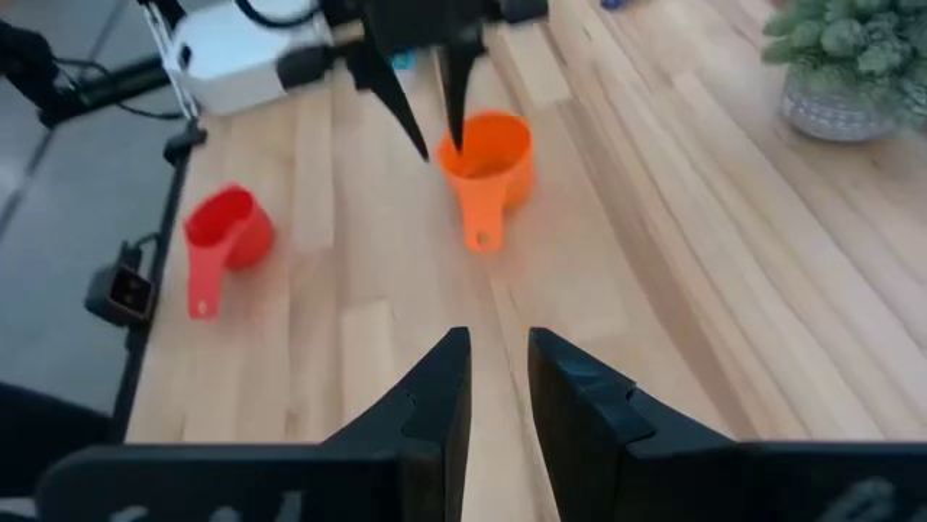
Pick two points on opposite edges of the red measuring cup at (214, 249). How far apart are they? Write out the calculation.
Actual span ≈ 6.7 cm
Edges: (184, 224), (238, 269)
Span in the image = √((238 − 184)² + (269 − 224)²) = 70 px
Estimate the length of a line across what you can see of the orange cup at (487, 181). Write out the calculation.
Actual span ≈ 7.1 cm
Edges: (455, 192), (532, 167)
Span in the image = √((532 − 455)² + (192 − 167)²) = 81 px
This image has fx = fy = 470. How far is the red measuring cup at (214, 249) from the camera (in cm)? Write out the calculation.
Depth = focal length × actual span / span in the image = 470 × 6.7 / 70 = 45.0 cm
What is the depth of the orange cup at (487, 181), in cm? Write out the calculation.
Depth = focal length × actual span / span in the image = 470 × 7.1 / 81 = 41.2 cm
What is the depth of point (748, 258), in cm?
35.5
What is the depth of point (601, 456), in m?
0.07
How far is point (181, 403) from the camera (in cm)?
40.3
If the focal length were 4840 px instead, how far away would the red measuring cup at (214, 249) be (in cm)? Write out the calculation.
Depth = focal length × actual span / span in the image = 4840 × 6.7 / 70 = 463.3 cm
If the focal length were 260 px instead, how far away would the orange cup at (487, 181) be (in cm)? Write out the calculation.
Depth = focal length × actual span / span in the image = 260 × 7.1 / 81 = 22.8 cm
